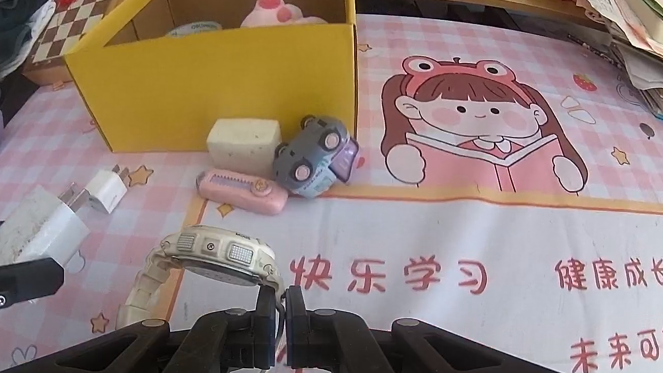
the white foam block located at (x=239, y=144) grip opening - 5.4 centimeters.
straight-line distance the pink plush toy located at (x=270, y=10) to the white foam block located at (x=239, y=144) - 16.9 centimeters.
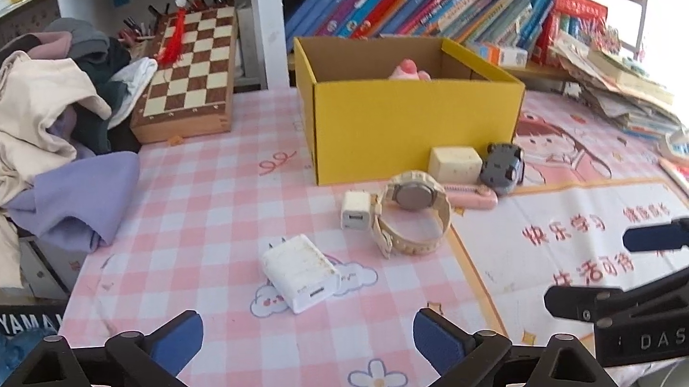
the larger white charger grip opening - 4.5 centimeters.
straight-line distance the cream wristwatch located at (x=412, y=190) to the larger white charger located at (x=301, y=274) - 13.8 centimeters.
